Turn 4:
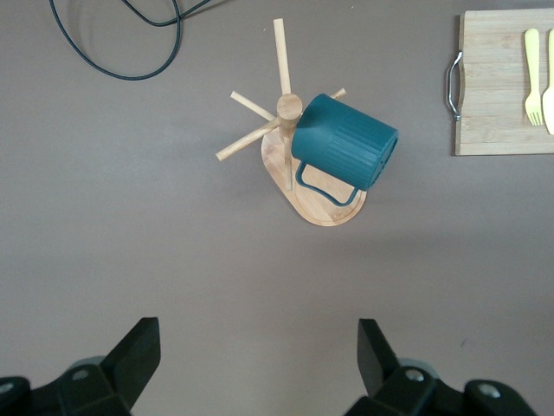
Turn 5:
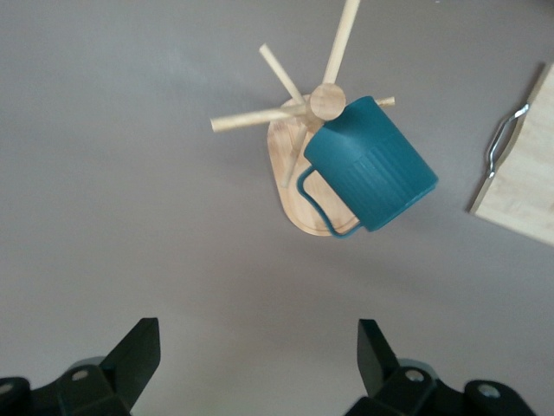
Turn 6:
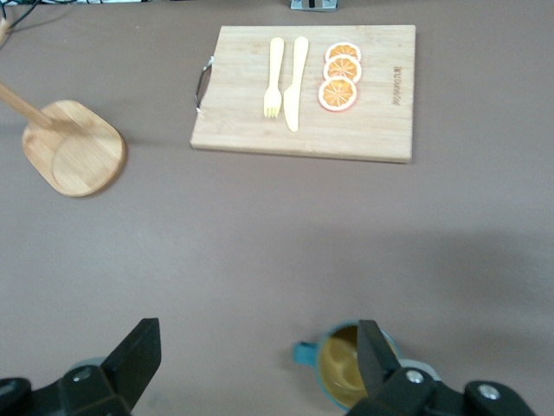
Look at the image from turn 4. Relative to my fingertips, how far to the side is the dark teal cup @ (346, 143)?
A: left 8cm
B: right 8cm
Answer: B
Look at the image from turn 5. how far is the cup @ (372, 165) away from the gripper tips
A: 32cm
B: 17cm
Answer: B
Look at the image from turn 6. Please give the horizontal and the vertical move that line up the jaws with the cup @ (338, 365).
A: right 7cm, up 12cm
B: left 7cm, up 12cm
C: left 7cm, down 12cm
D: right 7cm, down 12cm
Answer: D
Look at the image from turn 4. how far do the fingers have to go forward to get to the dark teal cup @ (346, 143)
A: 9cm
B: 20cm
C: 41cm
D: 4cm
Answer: B
